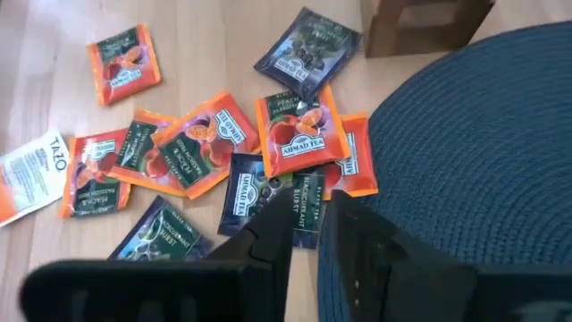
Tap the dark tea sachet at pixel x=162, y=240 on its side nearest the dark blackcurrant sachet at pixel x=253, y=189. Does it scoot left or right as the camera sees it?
Left
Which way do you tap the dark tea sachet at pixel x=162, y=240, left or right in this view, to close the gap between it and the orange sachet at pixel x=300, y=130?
Right
